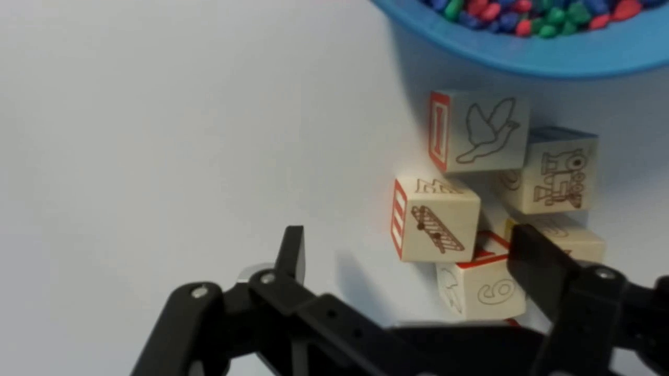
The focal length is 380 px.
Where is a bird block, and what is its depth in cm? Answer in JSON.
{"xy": [489, 133], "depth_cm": 14.4}
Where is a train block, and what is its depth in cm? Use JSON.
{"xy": [561, 175], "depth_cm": 15.1}
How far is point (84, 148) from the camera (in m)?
0.173
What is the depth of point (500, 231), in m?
0.190
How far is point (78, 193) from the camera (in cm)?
18.0
